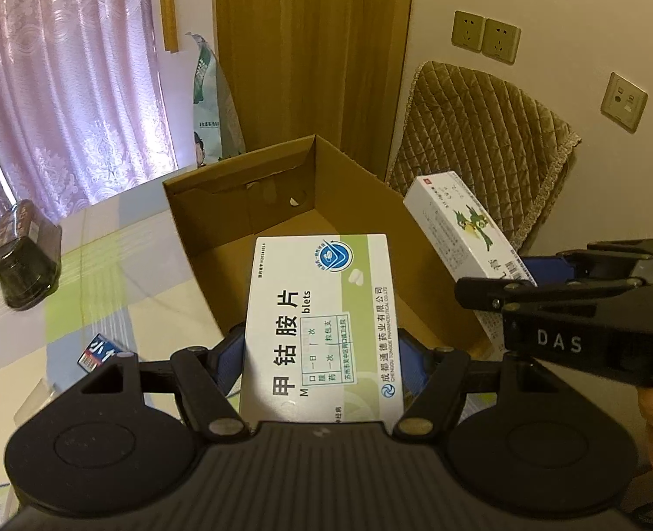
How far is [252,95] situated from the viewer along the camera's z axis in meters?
0.572

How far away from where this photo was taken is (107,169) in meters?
1.155

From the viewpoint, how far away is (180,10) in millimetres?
563

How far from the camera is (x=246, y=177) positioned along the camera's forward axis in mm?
388

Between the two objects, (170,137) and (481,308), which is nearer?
(481,308)

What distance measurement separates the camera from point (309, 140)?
0.403 meters

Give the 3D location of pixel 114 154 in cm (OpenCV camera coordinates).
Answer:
(-92.7, -47.8, 113.1)

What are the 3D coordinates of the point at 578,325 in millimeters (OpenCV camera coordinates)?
(85, 21, 83)

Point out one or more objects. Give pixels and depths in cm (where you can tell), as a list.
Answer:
- white-and-green tablet box (323, 321): 14.3 cm
- dark plastic tub (25, 256)
- checked tablecloth (112, 291): 37.7 cm
- parrot box (464, 225): 18.6 cm
- small blue packet (97, 352): 28.6 cm
- open cardboard box (242, 186): 39.5 cm

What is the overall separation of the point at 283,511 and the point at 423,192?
19.3 centimetres

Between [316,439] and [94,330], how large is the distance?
409mm

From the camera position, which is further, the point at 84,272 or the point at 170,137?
the point at 170,137

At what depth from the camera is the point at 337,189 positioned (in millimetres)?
421

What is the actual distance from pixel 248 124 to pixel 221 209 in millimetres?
307

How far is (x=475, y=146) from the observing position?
24.53 inches

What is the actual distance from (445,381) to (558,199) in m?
0.695

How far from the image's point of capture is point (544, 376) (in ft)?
0.242

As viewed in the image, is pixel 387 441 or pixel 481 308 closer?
pixel 387 441
